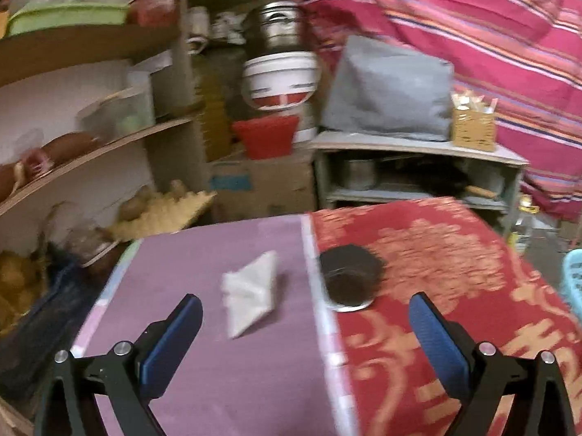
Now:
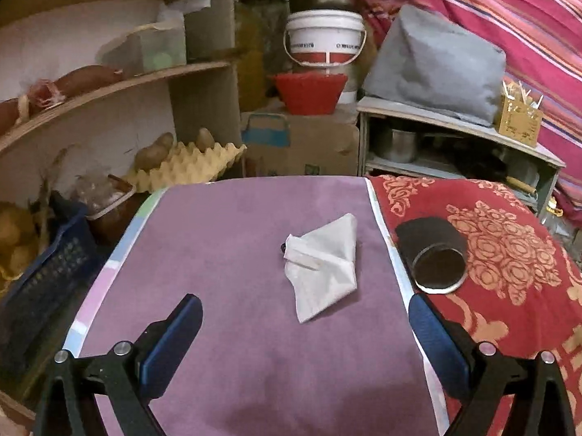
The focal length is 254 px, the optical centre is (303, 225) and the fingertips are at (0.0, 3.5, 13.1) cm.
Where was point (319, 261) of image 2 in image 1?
[244, 291]
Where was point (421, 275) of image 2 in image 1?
[334, 296]
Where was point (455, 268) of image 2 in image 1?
[357, 289]
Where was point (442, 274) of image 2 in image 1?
[349, 294]
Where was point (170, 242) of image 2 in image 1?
[146, 283]
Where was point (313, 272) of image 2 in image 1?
[241, 299]
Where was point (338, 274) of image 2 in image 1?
[256, 300]
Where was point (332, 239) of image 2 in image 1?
[257, 272]
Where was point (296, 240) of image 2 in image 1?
[231, 276]
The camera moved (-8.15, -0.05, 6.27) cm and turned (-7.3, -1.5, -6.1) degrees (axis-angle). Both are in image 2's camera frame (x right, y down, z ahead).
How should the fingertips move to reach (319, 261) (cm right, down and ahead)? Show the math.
In image 1: (244, 291)
Lens distortion: small
Corrected for the turn = (244, 291) rotated by (7.3, 1.5, 6.1) degrees = (247, 251)
Shift in x = 247 - 319 = -72 px
Pixels from centre = 247 - 303 = -56 px
Depth = (focal length · move right - pixels from centre · move ahead) / shift = (254 · (-8.15) - (-56) · 6.27) / (-72) = (-2070.1 - (-351.12)) / (-72) = -1718.98 / (-72) = 23.9 cm
Right of the camera = (x - centre x) · depth / focal length = (319 - 303) · 23.9 / 254 = 1.5 cm
Down from the camera = (y - centre y) · depth / focal length = (261 - 225) · 23.9 / 254 = 3.4 cm
Offset = (right, down, depth) - fingertips = (1.5, 3.4, 23.9) - (0.0, 3.5, 13.1) = (1.5, -0.1, 10.8) cm
Would closing now pinch that exact spot? no
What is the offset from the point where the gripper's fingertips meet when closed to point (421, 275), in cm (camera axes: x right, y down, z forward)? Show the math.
In image 1: (334, 296)
Lens distortion: too large to triangulate
Depth by eye ≈ 22.5 cm
Right of the camera ≈ 11.5 cm
Down from the camera ≈ 4.9 cm
Offset = (right, down, depth) - fingertips = (11.5, 4.9, 22.5) - (0.0, 3.5, 13.1) = (11.5, 1.4, 9.4) cm
Would closing now pinch that exact spot? no
